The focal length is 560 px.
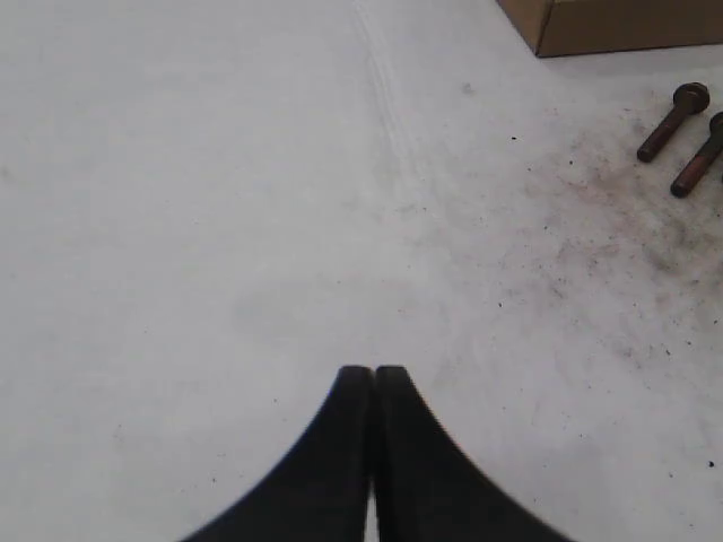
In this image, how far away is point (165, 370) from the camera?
223 millimetres

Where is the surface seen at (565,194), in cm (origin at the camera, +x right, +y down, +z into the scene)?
(10.7, -2.7, 29.6)

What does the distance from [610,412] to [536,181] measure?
0.433 ft

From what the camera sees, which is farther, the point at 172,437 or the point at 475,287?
the point at 475,287

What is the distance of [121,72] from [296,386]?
25.7 centimetres

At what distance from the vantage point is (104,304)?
244 mm

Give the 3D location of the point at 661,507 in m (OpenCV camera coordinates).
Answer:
(0.102, 0.090, 0.193)

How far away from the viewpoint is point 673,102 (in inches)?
13.92

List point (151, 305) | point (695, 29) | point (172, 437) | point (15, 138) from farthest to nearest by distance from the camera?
point (695, 29) → point (15, 138) → point (151, 305) → point (172, 437)

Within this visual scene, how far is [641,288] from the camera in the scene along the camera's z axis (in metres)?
0.26

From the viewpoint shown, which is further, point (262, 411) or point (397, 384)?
point (262, 411)

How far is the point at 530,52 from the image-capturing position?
390 millimetres

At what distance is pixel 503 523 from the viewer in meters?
0.06

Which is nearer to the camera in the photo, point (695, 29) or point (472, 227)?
point (472, 227)

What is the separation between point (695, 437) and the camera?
0.687ft

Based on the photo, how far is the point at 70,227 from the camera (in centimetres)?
27.4

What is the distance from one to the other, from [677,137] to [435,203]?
158 millimetres

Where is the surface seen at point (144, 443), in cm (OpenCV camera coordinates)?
(-7.9, 7.1, 20.4)

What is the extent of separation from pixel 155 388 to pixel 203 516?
54 mm

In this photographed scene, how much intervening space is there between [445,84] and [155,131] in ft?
0.60

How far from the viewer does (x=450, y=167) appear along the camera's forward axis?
0.31 m

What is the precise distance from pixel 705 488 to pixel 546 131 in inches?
8.03

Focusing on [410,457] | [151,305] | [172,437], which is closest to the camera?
[410,457]
